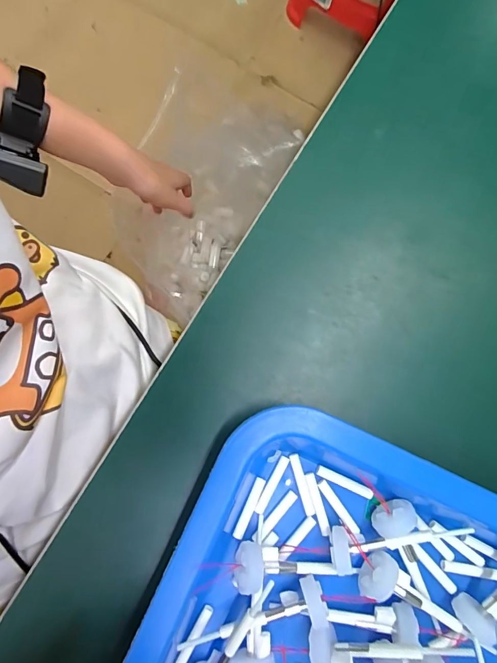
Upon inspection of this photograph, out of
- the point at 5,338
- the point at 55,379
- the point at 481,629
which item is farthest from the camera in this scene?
the point at 55,379

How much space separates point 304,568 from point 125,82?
1312 millimetres

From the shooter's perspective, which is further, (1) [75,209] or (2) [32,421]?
(1) [75,209]

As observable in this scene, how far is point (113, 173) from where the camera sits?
16.20 inches

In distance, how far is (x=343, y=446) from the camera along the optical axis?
0.593 ft

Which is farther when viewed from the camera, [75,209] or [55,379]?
[75,209]

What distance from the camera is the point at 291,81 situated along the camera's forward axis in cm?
107.9

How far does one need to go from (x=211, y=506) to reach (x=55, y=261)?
0.281 meters

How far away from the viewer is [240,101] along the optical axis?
107.9 centimetres

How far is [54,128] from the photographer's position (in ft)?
1.200

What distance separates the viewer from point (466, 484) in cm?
17.9

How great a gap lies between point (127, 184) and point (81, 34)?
103.7cm

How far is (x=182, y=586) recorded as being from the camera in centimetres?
16.8

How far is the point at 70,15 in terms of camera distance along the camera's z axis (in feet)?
3.667

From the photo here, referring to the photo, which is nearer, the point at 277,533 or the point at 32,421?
the point at 277,533

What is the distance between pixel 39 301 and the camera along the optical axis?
311mm

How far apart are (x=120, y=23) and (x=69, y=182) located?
0.493 m

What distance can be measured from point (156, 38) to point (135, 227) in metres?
0.530

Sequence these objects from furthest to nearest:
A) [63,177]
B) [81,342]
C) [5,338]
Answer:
[63,177] > [81,342] > [5,338]

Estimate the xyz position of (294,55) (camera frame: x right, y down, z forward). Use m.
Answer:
(0.130, -0.775, 1.117)

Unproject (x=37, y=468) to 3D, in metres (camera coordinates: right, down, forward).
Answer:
(-0.174, 0.112, 0.326)

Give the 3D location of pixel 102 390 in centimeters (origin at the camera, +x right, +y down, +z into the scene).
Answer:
(-13.1, 5.3, 35.8)
